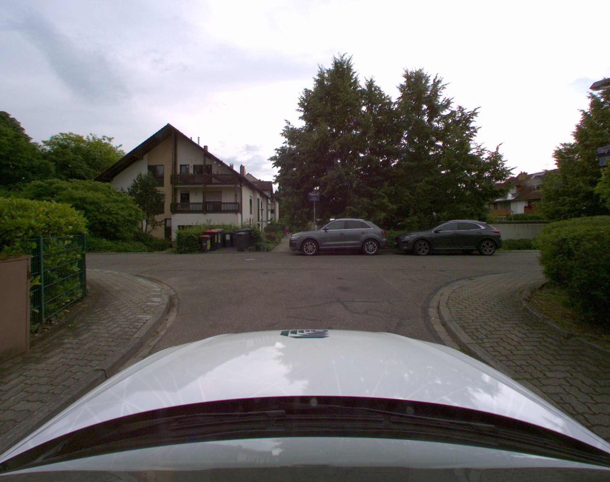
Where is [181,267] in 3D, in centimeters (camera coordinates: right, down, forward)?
(-415, 85, 972)

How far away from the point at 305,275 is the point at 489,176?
14095 mm

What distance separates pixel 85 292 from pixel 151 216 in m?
22.0

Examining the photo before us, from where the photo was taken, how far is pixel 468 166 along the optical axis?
14884 millimetres

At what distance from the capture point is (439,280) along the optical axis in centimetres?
750

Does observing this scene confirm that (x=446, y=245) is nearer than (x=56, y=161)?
Yes

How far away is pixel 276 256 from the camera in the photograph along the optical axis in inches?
482

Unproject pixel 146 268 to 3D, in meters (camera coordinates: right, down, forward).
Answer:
(-5.34, 0.89, 9.79)

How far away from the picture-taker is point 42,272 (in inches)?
139

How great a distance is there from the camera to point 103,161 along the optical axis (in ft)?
132

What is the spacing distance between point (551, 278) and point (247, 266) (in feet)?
25.1

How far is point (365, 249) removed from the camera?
41.3 ft

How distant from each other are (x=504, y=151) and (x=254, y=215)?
28.6m

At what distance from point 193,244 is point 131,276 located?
6529 mm

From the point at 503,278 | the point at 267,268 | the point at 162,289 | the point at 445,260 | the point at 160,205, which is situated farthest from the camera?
the point at 160,205

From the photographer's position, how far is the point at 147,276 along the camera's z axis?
851cm

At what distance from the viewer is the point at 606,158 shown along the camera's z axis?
277 cm

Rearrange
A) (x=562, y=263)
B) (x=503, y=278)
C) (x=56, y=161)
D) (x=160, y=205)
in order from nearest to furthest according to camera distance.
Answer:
(x=562, y=263), (x=503, y=278), (x=160, y=205), (x=56, y=161)

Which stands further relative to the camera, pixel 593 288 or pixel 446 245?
pixel 446 245

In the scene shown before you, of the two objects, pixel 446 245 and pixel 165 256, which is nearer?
pixel 446 245

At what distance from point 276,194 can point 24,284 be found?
7068 cm

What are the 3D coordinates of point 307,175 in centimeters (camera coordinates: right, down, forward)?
(13, -393, 1733)

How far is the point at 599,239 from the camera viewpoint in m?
3.67
